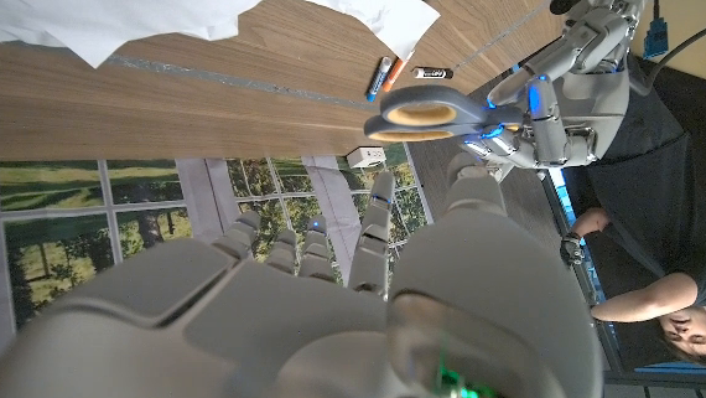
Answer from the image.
Question: The surface at (691, 387) closer than the surface at (261, 73)?
Answer: No

Question: Which is nearest the camera out of the surface at (299, 58) and the surface at (499, 20)?
Answer: That's the surface at (299, 58).

Question: what depth is the surface at (320, 124) at
Answer: It's about 0.691 m away.

Question: How distant is the surface at (108, 164) from the surface at (261, 73)?
Answer: Somewhere around 0.334 m.

Question: Checking: how far is the surface at (108, 164) from my camera right now?
Answer: It's 0.526 m away.

Question: Along the viewing direction, how far away is the surface at (286, 113)?
Answer: Its depth is about 0.585 m.

Question: I'd like to know the distance between the surface at (499, 20) and the surface at (691, 387).
Answer: Roughly 2.405 m in a straight line.

Question: How far apart, point to point, are the surface at (286, 113) and the surface at (299, 58)?
Answer: Estimated: 0.153 m.

